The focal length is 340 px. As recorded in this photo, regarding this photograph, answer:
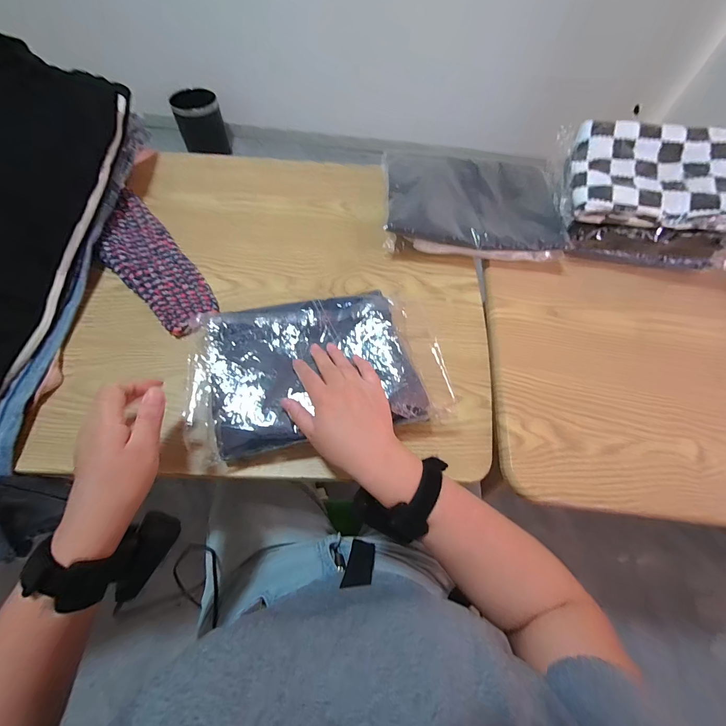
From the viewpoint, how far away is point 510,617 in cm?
27.8

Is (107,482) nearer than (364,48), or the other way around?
(107,482)

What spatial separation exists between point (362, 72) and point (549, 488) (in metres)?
2.58

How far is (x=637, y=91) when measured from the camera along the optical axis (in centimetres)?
169.4

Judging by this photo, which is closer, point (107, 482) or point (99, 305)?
point (107, 482)

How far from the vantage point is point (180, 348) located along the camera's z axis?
0.45 metres

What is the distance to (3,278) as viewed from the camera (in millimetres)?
535

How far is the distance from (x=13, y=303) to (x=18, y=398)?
0.28 metres

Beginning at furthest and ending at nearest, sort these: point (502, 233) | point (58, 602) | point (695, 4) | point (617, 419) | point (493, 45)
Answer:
1. point (493, 45)
2. point (695, 4)
3. point (502, 233)
4. point (617, 419)
5. point (58, 602)

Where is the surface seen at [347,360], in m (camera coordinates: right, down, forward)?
(-0.017, -0.002, 0.385)

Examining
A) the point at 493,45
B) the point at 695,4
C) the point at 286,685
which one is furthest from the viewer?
the point at 493,45

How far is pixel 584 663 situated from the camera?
0.761 ft

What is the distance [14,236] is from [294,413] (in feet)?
1.95

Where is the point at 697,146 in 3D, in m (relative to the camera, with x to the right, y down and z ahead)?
(0.496, -0.321, 0.497)

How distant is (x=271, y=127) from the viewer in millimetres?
2119

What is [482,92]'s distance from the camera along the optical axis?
207.1cm

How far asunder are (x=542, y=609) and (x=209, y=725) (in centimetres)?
25.1

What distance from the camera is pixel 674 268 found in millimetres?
552

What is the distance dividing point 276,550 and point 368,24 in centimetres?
266.3

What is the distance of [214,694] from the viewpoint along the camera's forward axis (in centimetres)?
20.6

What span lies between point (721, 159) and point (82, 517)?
0.87 m

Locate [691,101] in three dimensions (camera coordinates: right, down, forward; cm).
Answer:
(158.9, -126.4, 162.0)

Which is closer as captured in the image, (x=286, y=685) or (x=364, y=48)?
(x=286, y=685)
